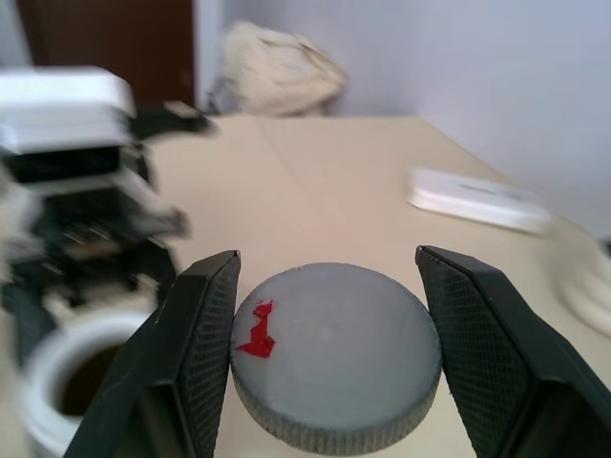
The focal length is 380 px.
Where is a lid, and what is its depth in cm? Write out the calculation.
Location: (333, 354)
Endpoints: (230, 359), (441, 359)
Span in pixels = 441 - 230 = 211 px
Actual span ≈ 4.5 cm
Depth = focal length · actual span / span in pixels = 380 · 4.5 / 211 = 8.1 cm
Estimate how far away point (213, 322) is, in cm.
7.4
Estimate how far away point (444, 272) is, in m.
0.086
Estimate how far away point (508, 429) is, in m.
0.061
